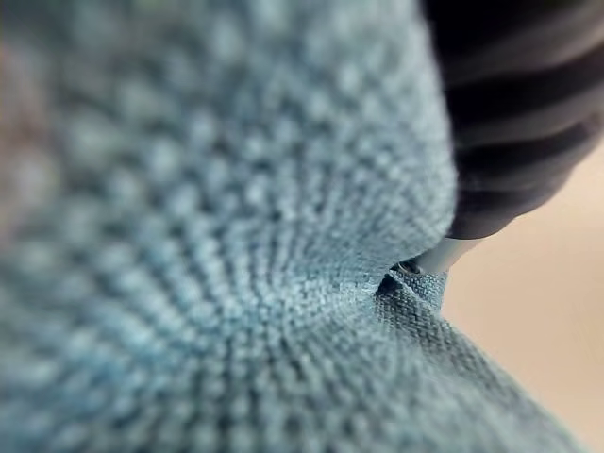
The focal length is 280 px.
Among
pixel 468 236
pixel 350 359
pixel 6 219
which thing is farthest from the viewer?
pixel 468 236

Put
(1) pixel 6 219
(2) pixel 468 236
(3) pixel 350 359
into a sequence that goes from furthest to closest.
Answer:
(2) pixel 468 236
(3) pixel 350 359
(1) pixel 6 219

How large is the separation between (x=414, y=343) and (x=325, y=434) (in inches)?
1.42

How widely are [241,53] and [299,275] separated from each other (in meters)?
0.036

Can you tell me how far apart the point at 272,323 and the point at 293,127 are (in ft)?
0.106

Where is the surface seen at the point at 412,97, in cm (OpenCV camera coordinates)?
(1.5, -2.1, 4.3)

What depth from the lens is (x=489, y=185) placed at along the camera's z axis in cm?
6.3

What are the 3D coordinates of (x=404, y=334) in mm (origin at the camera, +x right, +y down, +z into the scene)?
(23, 24, 68)

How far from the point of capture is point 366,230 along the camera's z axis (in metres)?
0.057

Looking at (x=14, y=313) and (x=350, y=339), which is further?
(x=350, y=339)

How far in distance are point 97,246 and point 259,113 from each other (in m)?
0.023

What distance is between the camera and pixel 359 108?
39mm

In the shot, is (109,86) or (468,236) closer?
(109,86)

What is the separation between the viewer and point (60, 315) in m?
0.029

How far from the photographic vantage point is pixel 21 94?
0.088 ft

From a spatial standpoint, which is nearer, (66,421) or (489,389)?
(66,421)

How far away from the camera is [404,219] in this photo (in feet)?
0.203

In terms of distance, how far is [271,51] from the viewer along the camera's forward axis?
0.031 metres

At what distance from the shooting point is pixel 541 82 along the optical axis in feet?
0.147

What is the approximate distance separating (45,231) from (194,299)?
0.69 inches

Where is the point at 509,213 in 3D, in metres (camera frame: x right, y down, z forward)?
(0.051, -0.006, 0.073)

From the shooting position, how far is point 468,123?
53 millimetres

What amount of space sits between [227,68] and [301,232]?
0.082ft
